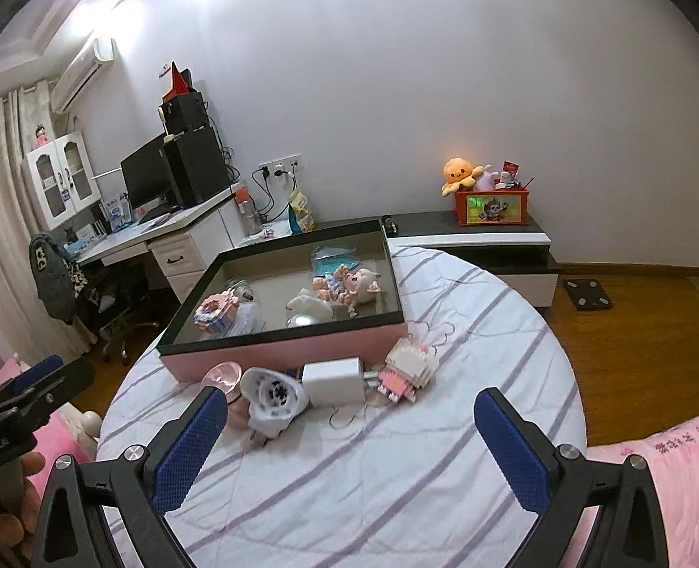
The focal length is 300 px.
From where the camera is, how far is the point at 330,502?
0.564 ft

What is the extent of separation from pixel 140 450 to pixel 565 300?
1.66 metres

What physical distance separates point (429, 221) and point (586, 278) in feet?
3.42

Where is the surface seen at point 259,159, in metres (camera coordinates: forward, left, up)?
(1.445, 0.478, 0.679)

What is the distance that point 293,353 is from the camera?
10.93 inches

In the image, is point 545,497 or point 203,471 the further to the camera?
point 203,471

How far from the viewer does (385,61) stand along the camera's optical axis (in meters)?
1.07

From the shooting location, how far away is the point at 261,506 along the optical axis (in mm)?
172

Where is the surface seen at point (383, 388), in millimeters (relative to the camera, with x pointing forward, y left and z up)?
(240, -29, -89)

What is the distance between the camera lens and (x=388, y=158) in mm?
1333

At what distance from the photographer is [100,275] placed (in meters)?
1.44

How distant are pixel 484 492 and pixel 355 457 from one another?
10.3 cm

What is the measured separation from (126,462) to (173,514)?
20.7 cm

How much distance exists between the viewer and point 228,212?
1.40 metres

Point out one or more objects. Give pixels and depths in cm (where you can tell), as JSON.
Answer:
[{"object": "pig doll", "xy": [355, 285], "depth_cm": 34.4}, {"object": "blue heart-shaped dish", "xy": [333, 261]}, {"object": "white charger", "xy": [333, 381], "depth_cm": 23.6}, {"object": "pink box", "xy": [288, 349], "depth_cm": 27.5}, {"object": "white round gadget", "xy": [273, 400], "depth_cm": 23.7}, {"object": "white toy", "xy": [309, 306], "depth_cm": 30.7}]

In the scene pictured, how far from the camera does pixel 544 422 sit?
18.0 cm

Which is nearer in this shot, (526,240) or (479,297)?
(479,297)

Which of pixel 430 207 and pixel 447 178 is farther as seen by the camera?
pixel 430 207
